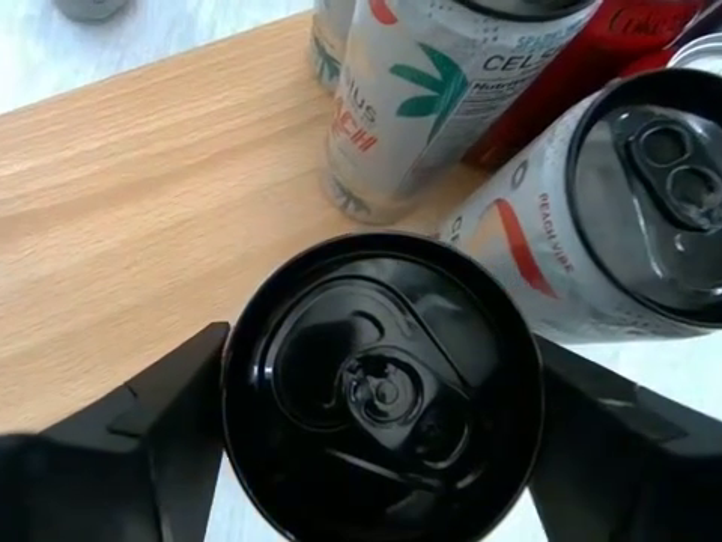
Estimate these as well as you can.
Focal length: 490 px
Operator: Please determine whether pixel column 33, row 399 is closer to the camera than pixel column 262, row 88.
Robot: yes
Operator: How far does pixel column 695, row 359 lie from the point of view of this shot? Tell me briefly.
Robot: Roughly 0.321 m.
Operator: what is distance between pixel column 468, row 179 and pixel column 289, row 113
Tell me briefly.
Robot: About 0.101 m.
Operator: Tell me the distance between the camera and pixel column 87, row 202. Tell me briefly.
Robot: Looks like 0.231 m.
